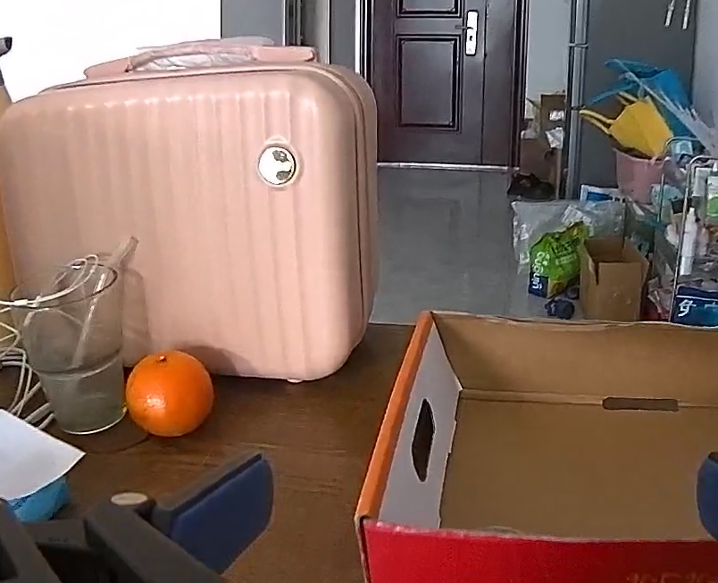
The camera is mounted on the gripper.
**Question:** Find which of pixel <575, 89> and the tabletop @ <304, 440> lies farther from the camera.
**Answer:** pixel <575, 89>

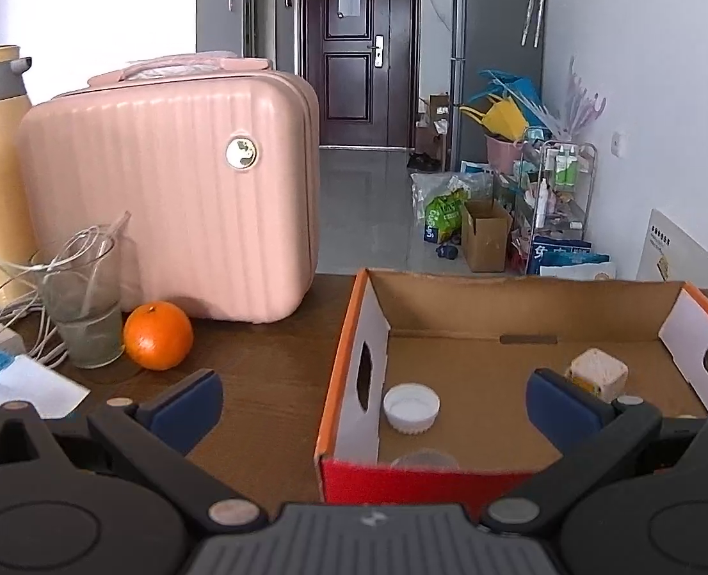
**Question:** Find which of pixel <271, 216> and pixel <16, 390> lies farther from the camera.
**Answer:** pixel <271, 216>

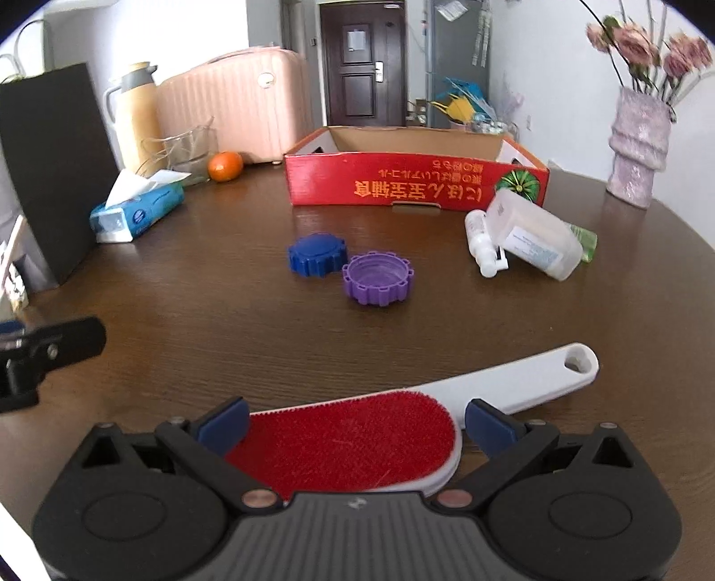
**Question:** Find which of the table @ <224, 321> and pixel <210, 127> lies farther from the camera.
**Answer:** pixel <210, 127>

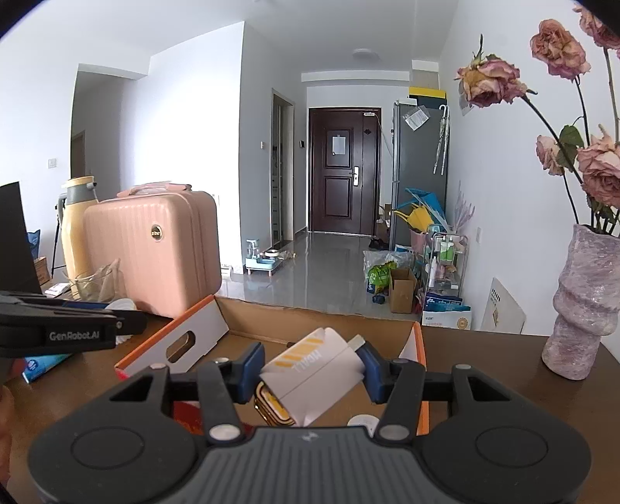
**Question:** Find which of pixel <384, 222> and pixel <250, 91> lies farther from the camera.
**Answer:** pixel <384, 222>

